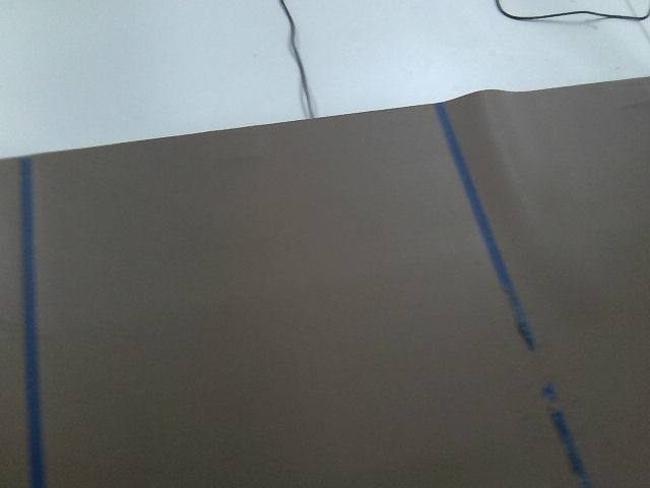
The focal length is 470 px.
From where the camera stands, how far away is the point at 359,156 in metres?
0.457

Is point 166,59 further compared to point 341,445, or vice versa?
point 166,59

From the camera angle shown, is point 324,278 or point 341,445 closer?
point 341,445

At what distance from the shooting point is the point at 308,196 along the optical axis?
438 millimetres

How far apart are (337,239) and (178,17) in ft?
1.375

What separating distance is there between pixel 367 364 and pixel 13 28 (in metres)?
0.617

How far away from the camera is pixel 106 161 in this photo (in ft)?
1.431

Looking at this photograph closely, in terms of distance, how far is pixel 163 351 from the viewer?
1.249 ft

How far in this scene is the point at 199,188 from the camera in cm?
43.3

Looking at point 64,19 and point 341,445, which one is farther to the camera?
point 64,19

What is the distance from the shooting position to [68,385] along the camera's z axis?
1.203ft

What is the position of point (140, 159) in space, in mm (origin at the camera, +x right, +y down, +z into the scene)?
(-172, -82, 439)

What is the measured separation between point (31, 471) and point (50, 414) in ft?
0.132

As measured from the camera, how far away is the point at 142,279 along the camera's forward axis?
1.313 ft

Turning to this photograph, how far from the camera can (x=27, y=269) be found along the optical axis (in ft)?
1.300

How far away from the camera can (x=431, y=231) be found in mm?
435

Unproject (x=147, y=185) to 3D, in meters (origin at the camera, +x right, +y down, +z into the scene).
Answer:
(-0.162, -0.056, 0.431)

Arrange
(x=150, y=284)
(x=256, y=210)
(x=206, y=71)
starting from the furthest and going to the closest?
(x=206, y=71)
(x=256, y=210)
(x=150, y=284)

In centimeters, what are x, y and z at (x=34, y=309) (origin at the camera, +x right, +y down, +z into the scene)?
(-23.8, 5.1, 38.5)

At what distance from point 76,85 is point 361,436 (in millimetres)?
528

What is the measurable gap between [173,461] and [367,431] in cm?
14.8

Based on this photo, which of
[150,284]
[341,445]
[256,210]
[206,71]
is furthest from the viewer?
[206,71]

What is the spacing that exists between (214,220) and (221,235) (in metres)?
0.016
